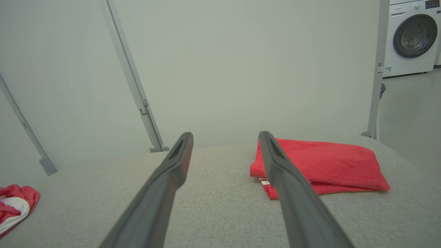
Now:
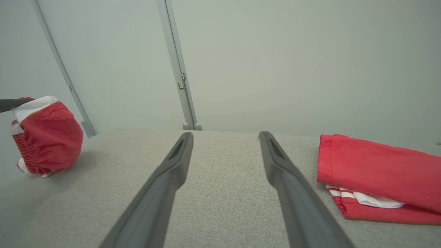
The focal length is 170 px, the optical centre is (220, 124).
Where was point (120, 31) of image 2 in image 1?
[77, 65]
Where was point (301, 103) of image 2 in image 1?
[251, 115]
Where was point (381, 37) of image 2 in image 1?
[299, 57]
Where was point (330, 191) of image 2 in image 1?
[261, 182]
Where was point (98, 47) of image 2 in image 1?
[54, 81]
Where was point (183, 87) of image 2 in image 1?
[146, 112]
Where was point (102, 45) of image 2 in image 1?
[58, 79]
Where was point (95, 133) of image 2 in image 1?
[55, 170]
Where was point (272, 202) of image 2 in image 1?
[219, 199]
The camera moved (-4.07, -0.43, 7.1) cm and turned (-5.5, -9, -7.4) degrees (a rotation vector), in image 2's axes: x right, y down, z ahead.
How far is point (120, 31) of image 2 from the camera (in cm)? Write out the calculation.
Match in image 1: (77, 65)
Lens distortion: too large to triangulate
Depth by eye ≈ 76.6 cm
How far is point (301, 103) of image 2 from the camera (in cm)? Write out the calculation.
Match in image 1: (251, 115)
Lens distortion: small
Without the rotation = (251, 115) rotated by (5.5, 9, 7.4) degrees = (282, 104)
Disparity in x = 282 - 301 = -19 px
Pixels from centre = 282 - 220 = 62 px
Depth = (focal length · move right - pixels from centre · move ahead) / disparity = (170 · (-4.07) - 62 · 7.1) / (-19) = (-691.9 - 440.2) / (-19) = -1132.1 / (-19) = 59.6 cm
